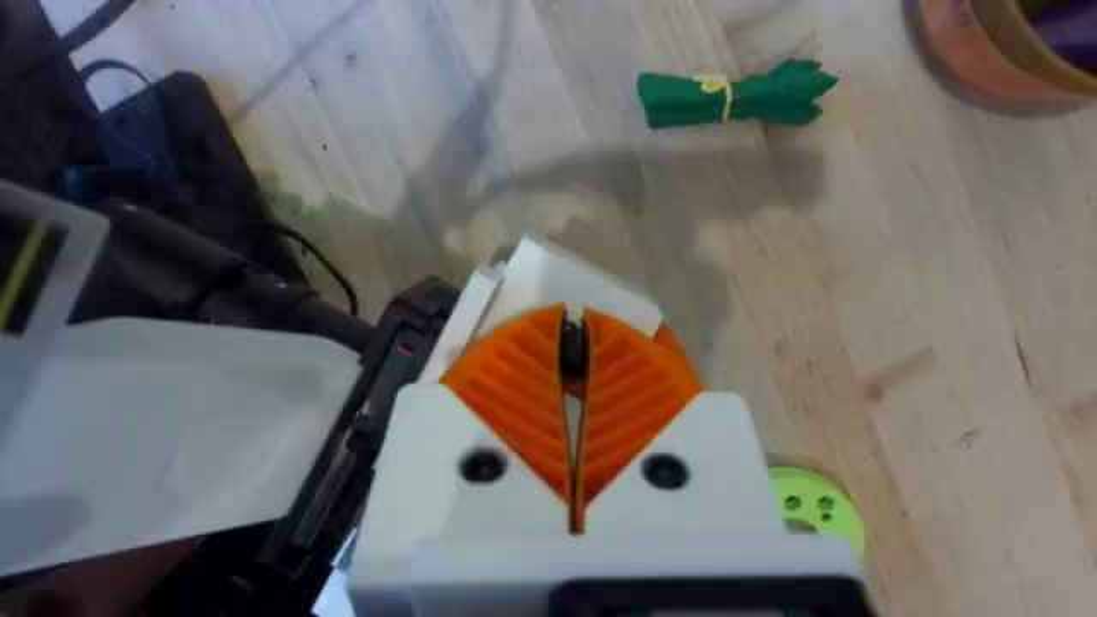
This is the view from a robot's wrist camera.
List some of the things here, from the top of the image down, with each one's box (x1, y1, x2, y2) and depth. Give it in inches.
orange bowl: [914, 0, 1097, 103], 11.2 in
green cloth bundle: [638, 58, 838, 129], 12.4 in
lime green plastic disc: [770, 466, 866, 557], 14.3 in

